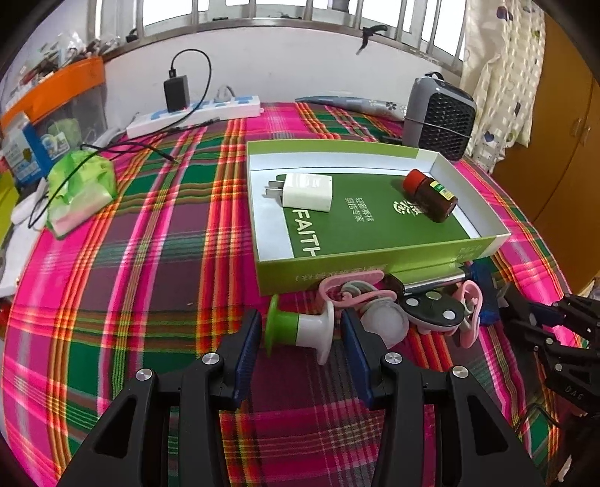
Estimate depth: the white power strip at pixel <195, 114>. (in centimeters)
roughly 31 centimeters

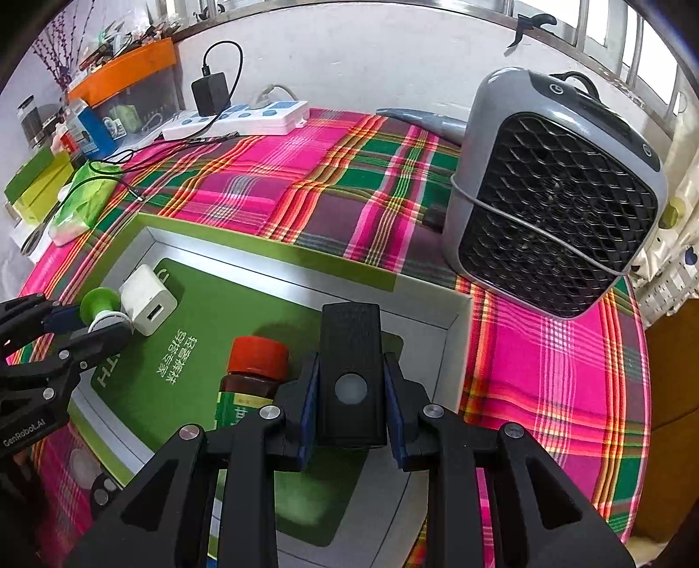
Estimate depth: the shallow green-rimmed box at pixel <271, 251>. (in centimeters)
roughly 14 centimeters

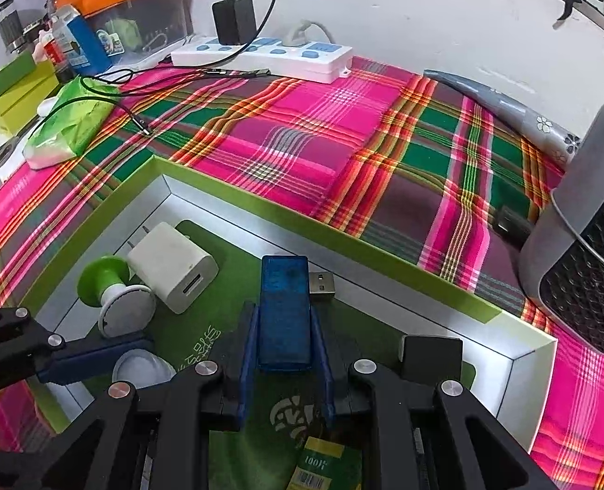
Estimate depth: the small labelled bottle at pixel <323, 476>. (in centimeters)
roughly 9 centimeters

